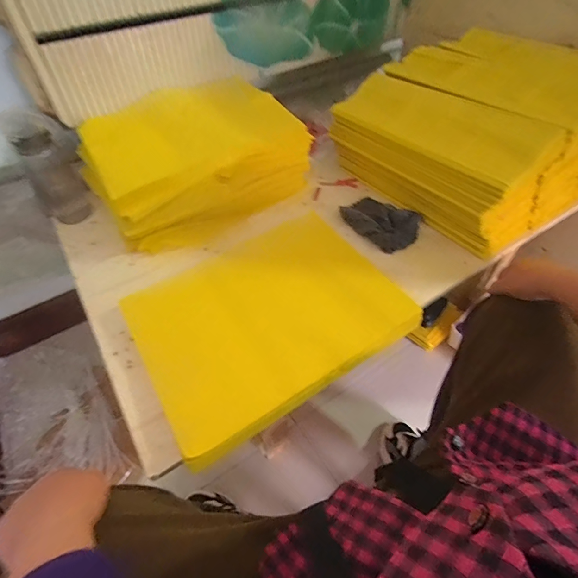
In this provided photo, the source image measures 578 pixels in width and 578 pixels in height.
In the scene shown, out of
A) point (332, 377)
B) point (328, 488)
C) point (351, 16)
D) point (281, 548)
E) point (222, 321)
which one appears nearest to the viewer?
point (281, 548)

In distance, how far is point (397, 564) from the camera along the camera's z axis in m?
0.210

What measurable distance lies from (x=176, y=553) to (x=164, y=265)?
0.440 meters

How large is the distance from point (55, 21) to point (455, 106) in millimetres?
672

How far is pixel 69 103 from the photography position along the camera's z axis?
68.5 centimetres

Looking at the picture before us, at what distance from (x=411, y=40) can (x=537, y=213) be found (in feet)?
2.480

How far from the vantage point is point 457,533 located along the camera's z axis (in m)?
0.199

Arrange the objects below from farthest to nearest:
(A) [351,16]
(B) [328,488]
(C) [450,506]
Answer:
1. (A) [351,16]
2. (B) [328,488]
3. (C) [450,506]

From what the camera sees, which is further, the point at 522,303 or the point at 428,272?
the point at 428,272

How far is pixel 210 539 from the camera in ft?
1.149

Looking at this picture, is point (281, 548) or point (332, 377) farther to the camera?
point (332, 377)

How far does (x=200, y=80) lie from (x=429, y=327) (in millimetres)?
801

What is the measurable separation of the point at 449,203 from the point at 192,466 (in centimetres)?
54.4

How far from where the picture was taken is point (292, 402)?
44.9 centimetres

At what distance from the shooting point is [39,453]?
813mm

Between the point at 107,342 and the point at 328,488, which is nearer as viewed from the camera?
the point at 107,342

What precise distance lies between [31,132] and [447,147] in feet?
2.242

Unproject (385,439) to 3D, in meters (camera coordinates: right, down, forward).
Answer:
(0.211, 0.330, 0.804)

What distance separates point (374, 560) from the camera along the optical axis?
0.857ft

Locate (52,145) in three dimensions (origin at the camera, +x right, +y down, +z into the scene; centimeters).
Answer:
(-42.0, -25.4, 65.0)

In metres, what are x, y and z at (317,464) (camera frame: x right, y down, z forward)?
(0.064, 0.388, 0.813)

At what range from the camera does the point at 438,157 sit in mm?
577

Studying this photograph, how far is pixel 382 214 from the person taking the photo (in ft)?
2.210
